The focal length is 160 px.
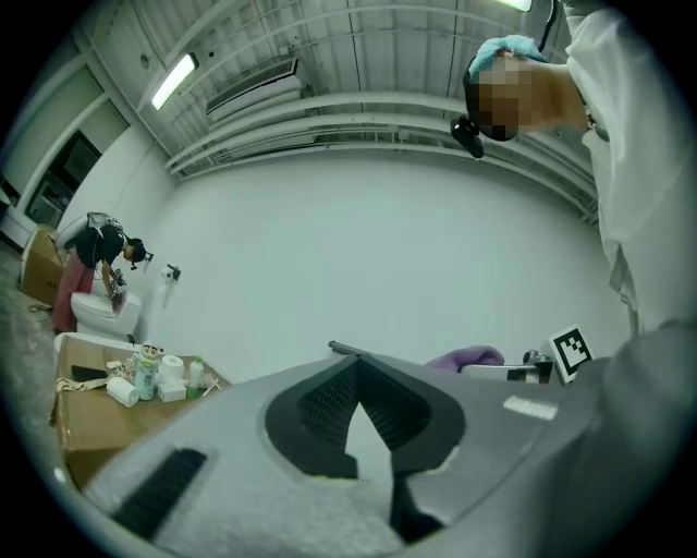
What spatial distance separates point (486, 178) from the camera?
39.98 inches

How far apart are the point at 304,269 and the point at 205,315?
0.807 meters

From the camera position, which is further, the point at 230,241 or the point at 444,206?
the point at 230,241

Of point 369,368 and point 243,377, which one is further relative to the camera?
point 243,377

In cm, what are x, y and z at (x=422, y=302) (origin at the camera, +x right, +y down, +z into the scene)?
(31.8, 12.9, 74.8)

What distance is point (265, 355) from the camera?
2.431 feet

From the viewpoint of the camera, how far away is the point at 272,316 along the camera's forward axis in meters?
0.817

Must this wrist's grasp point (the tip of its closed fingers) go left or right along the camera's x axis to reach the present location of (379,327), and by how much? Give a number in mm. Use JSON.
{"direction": "right", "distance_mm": 103}

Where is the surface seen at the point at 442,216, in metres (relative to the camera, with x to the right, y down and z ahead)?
(0.540, -0.368, 0.918)

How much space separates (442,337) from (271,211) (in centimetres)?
137.3

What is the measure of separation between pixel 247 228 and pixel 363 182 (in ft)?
3.095

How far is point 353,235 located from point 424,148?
930mm

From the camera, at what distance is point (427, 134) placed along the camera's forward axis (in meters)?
0.999

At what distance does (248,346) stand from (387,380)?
3.199 ft

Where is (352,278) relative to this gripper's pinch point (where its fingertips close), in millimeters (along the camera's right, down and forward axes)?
(-24, -39, 729)

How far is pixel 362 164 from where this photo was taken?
3.975 ft

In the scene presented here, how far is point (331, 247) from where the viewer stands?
928 mm

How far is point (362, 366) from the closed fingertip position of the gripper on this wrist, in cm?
1.3

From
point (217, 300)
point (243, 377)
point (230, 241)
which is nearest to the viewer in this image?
point (243, 377)

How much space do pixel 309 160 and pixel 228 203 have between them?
90.7 centimetres

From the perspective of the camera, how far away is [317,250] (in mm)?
935

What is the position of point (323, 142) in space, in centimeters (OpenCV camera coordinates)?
(-30.6, -129.5, 132.1)

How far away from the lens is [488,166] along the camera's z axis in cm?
107.2

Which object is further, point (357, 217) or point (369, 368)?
point (357, 217)

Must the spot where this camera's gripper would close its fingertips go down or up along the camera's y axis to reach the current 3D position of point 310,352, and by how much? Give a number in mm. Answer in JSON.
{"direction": "down", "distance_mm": 314}

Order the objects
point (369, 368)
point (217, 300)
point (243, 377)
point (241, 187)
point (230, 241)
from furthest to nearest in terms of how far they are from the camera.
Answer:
point (241, 187) → point (230, 241) → point (217, 300) → point (243, 377) → point (369, 368)

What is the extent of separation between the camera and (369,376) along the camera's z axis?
0.093 m
